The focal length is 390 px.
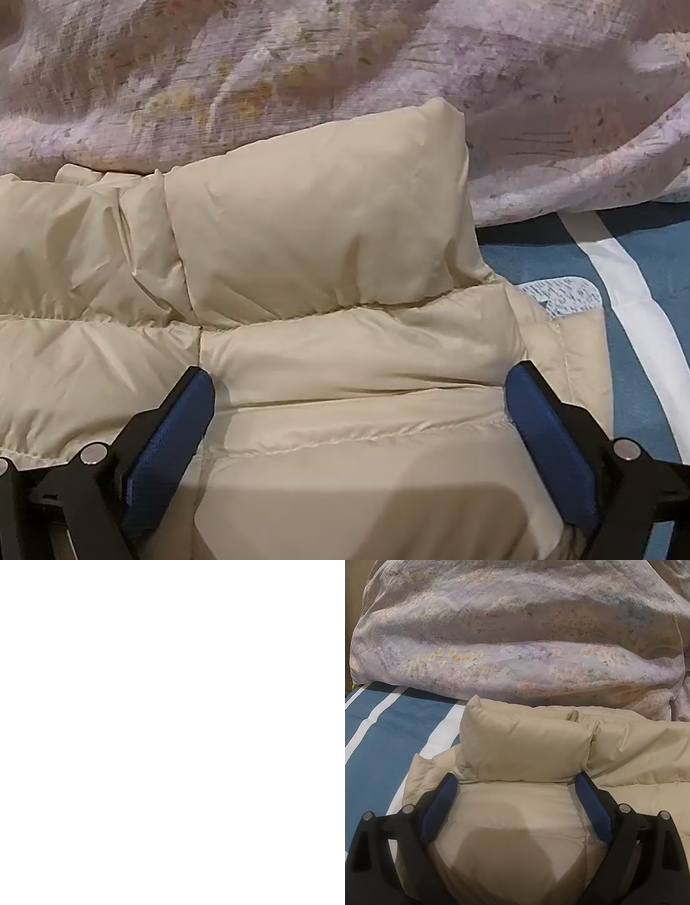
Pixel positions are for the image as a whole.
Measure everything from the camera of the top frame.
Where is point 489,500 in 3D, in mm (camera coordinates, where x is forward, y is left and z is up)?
(85, -36, -57)

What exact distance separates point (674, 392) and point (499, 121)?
5.27 inches

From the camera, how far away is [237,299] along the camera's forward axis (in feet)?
0.401

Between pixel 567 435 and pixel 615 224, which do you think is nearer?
pixel 567 435

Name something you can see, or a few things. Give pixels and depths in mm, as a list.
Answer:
- care label (558, 298): 150 mm

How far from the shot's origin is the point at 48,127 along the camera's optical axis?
0.143 meters

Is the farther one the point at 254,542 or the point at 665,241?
the point at 665,241

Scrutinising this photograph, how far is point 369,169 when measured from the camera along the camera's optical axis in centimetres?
10.4

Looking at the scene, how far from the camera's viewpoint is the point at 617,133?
0.429 ft

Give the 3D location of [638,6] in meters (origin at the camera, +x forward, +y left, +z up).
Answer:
(0.087, -0.109, 0.101)

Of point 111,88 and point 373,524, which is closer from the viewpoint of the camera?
point 373,524

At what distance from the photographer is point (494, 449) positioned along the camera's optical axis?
95 millimetres

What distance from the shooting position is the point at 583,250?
165 millimetres

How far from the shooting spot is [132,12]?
107 millimetres

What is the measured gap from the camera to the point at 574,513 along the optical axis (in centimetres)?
6.2

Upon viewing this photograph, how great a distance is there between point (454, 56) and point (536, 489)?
0.136 meters

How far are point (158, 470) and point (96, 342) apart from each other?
66mm

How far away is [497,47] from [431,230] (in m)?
0.070
